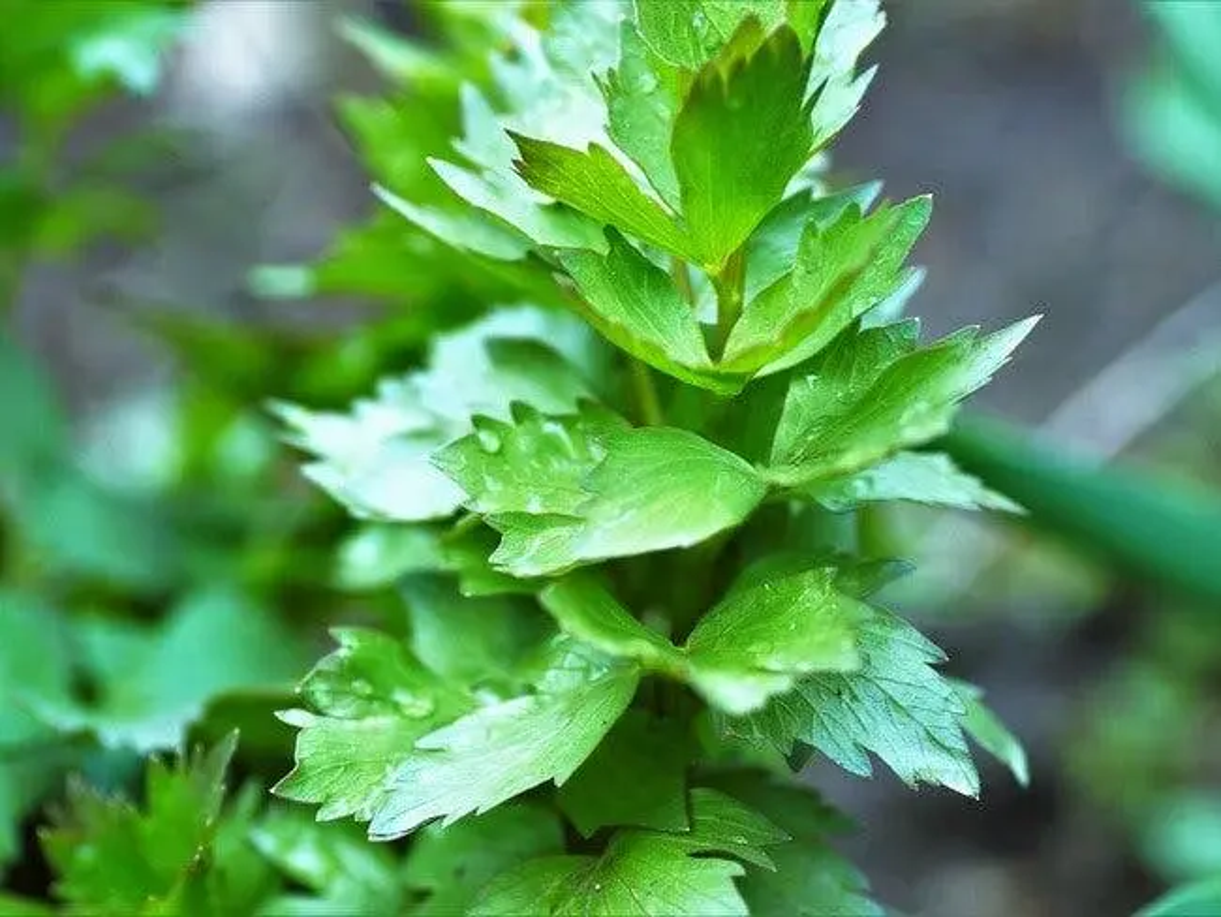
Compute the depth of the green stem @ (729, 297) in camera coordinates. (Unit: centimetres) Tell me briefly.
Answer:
Approximately 37.3 cm.
